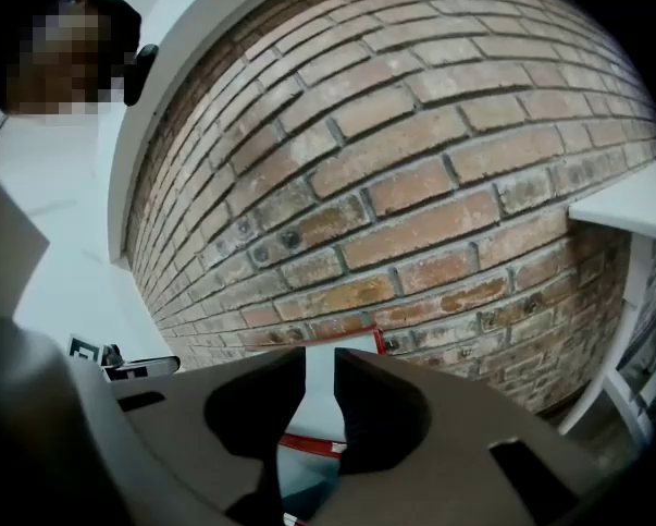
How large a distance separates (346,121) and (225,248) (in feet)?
1.09

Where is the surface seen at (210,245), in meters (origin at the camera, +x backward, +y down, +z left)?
(-0.341, -0.042, 0.281)

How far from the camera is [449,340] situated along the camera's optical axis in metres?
0.23

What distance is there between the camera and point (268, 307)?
1.084 ft

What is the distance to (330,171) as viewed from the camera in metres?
0.22

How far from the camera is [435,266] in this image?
0.682 ft

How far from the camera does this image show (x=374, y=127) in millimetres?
180

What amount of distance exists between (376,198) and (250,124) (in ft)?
0.85

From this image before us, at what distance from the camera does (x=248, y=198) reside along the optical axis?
0.890 ft

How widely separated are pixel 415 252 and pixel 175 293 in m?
0.77

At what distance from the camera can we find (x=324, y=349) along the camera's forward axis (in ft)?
0.94

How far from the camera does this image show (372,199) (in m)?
0.21

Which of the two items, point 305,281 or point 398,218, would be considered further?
point 305,281

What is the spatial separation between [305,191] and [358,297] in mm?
186

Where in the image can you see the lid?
(314, 410)

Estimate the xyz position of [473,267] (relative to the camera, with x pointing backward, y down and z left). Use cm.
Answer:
(-18.9, 0.6, -20.5)

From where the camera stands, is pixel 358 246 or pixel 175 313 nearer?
pixel 358 246

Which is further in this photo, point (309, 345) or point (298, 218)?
point (309, 345)
